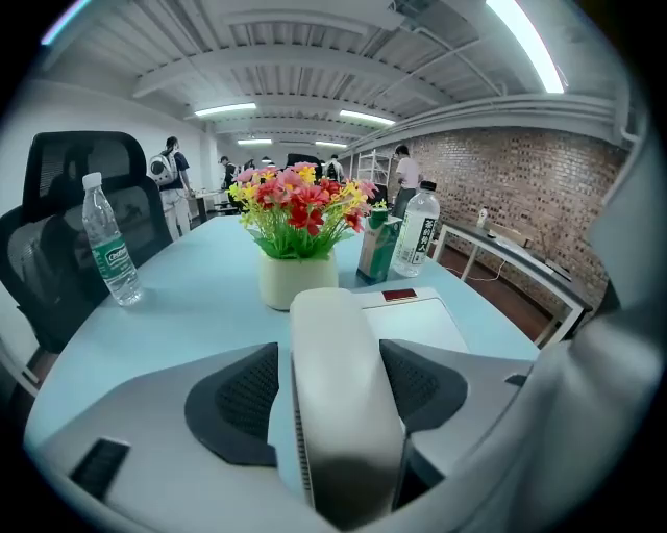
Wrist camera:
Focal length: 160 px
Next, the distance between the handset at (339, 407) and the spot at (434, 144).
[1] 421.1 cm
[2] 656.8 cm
[1] 421.1 cm
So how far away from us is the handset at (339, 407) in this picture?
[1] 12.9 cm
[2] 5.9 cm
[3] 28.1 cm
[2] 5.9 cm
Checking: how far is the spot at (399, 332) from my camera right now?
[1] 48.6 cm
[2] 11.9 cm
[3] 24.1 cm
[2] 11.9 cm
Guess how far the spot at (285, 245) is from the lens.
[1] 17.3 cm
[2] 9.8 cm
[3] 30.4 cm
[1] 17.3 cm
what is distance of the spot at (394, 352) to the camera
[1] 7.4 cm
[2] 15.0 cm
[1] 7.4 cm
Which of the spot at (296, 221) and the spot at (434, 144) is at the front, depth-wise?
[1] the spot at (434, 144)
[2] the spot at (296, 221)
[2] the spot at (296, 221)
